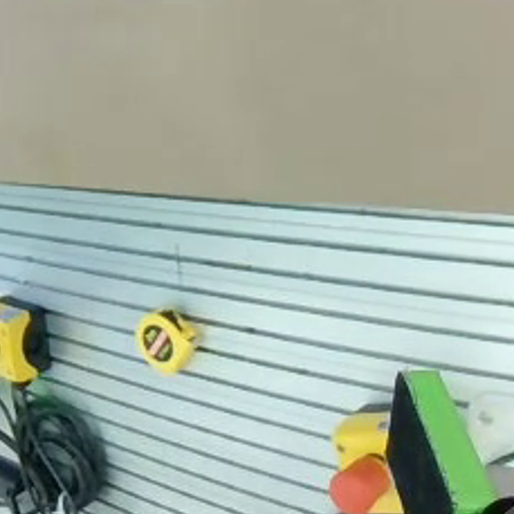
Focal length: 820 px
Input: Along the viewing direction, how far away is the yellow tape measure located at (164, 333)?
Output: Approx. 77.4 cm
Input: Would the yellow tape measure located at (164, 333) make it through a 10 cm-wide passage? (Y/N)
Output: Y
